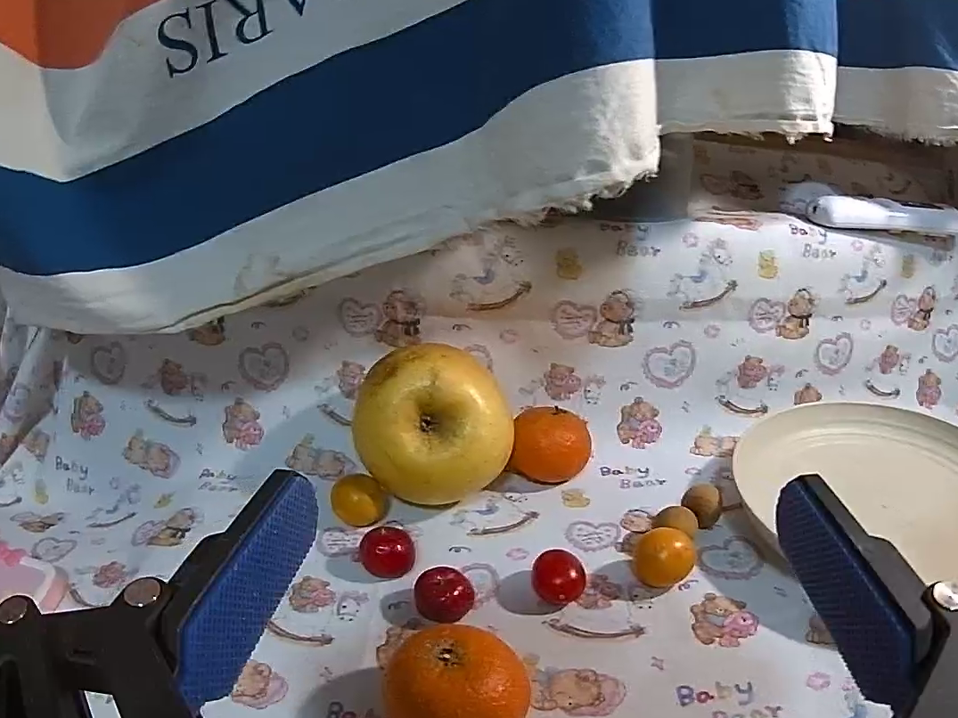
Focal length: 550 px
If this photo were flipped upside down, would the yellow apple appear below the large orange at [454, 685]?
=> Yes
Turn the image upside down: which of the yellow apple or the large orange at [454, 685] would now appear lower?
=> The yellow apple
